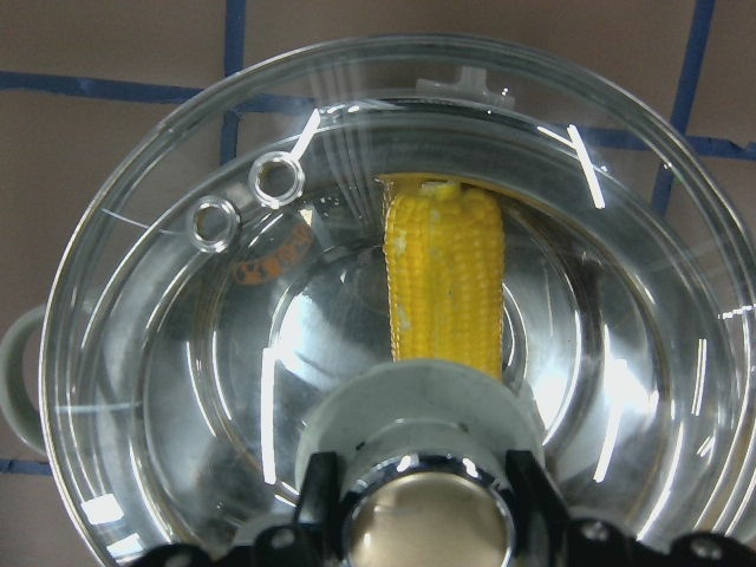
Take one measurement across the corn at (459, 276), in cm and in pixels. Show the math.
Physical span: about 4.8 cm
Edges: (388, 275), (503, 278)
Span in the image = sqrt((503 - 388)^2 + (278 - 275)^2) = 115 px
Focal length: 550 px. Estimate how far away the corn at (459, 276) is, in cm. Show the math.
Distance = focal length * physical span / span in the image = 550 * 4.8 / 115 = 23.0 cm
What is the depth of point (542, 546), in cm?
11.8
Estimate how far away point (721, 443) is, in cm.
20.3
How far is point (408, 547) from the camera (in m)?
0.126
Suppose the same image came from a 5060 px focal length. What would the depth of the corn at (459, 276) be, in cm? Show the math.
Distance = focal length * physical span / span in the image = 5060 * 4.8 / 115 = 211.2 cm
